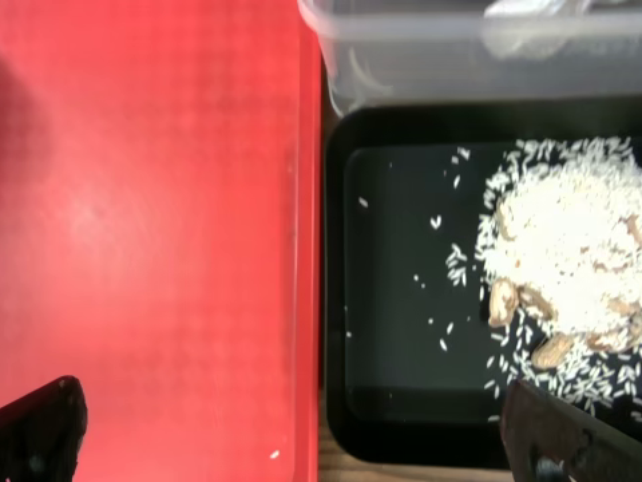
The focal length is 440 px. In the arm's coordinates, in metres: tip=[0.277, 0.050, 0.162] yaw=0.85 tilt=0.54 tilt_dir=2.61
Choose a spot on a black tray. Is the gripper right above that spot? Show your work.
Black tray: pixel (411, 406)
Where the gripper would land: (323, 330)
Error right in the image ≈ 0.050 m
Error up in the image ≈ -0.045 m
Image right, in the arm's axes = (cos(yaw), sin(yaw)) = (cos(0.85), sin(0.85)) = (0.660, 0.751)
Image up, in the arm's axes = (-sin(yaw), cos(yaw)) = (-0.751, 0.660)
Move = error right × image right + error up × image up = 0.050 × (0.660, 0.751) + (-0.045) × (-0.751, 0.660) = (0.067, 0.008) m
Goal = tip + move = (0.277, 0.050) + (0.067, 0.008) = (0.344, 0.058) m
Length of the move = √(0.067² + 0.008²) = 0.067 m
Lined up (within 0.02 m)? 0.067 ≥ 0.02, so no
